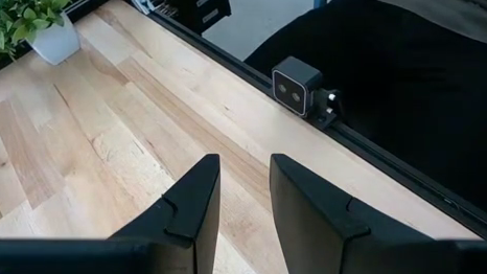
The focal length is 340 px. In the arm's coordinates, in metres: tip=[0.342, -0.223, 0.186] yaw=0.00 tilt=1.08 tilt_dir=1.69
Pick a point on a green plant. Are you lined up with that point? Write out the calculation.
Green plant: at (16, 14)
Going straight down, the gripper lands: below the image
Error right in the image ≈ -0.294 m
Error up in the image ≈ 0.319 m
Image right, in the arm's axes = (cos(yaw), sin(yaw)) = (cos(0.00), sin(0.00)) = (1.000, 0.000)
Image up, in the arm's axes = (-sin(yaw), cos(yaw)) = (0.000, 1.000)
Move = error right * image right + error up * image up = -0.294 * (1.000, 0.000) + 0.319 * (0.000, 1.000) = (-0.294, 0.319) m
Goal = tip + move = (0.342, -0.223) + (-0.294, 0.319) = (0.048, 0.096) m
Distance to move = sqrt((-0.294)^2 + 0.319^2) = 0.434 m
Lined up (within 0.02 m)? 0.434 >= 0.02, so no
